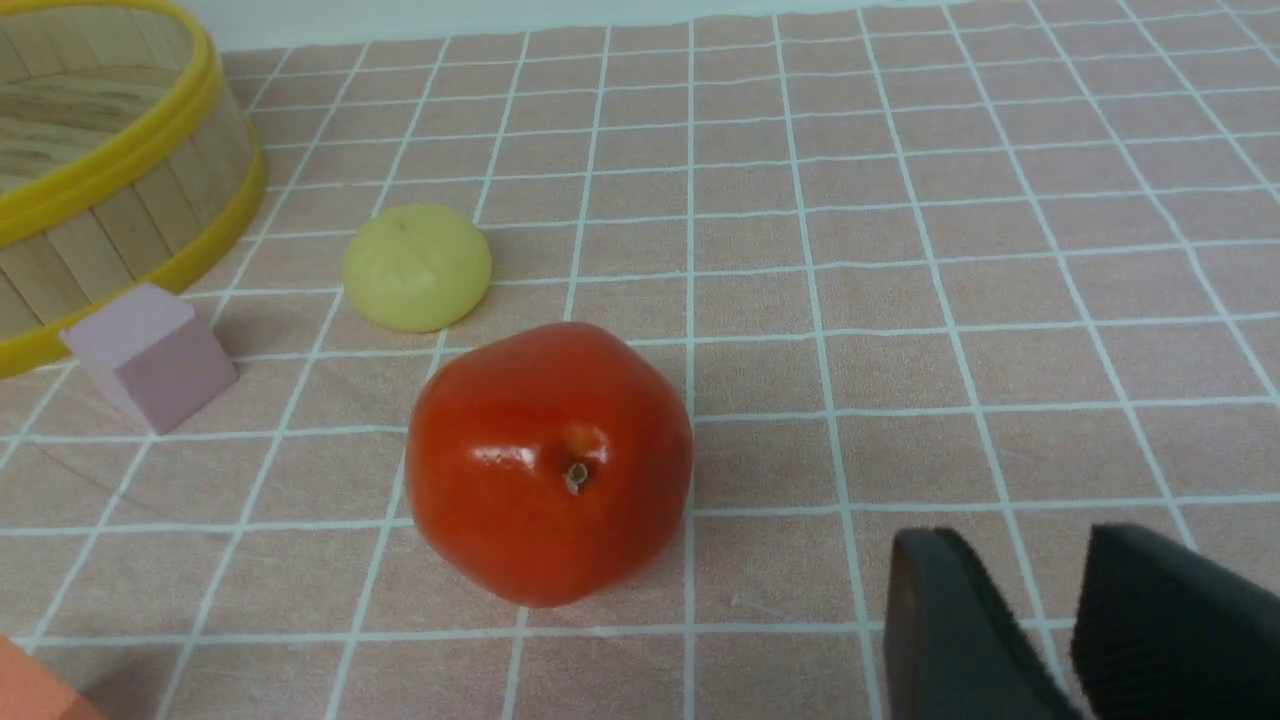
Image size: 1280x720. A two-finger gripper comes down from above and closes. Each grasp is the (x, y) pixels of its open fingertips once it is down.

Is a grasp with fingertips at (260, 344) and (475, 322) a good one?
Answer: No

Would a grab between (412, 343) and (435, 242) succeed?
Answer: Yes

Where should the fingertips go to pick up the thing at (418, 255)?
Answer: [[328, 313], [519, 268]]

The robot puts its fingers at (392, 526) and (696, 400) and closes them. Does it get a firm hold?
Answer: Yes

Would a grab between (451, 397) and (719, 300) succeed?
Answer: No

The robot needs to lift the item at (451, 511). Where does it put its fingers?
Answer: [[386, 504], [707, 421]]

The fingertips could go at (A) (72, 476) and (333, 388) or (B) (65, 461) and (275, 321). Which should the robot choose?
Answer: B

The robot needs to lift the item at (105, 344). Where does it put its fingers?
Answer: [[40, 419], [288, 343]]

